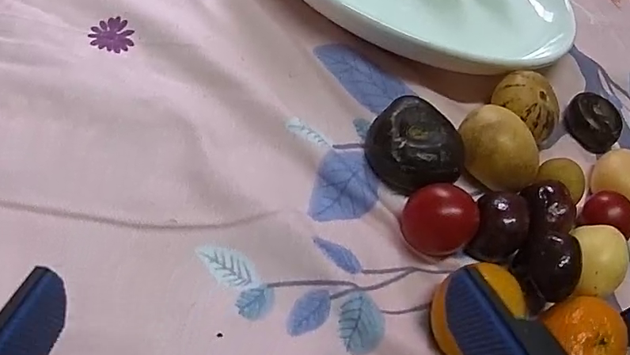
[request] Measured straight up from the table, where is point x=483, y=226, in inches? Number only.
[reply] 0.7
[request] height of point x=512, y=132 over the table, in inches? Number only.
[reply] 1.2
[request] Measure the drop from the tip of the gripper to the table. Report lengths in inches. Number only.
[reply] 1.9
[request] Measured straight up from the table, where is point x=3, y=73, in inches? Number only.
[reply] 0.0
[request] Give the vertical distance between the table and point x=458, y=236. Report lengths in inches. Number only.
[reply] 0.8
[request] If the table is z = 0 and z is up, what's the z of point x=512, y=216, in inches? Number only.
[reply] 1.0
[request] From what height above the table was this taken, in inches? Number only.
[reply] 6.7
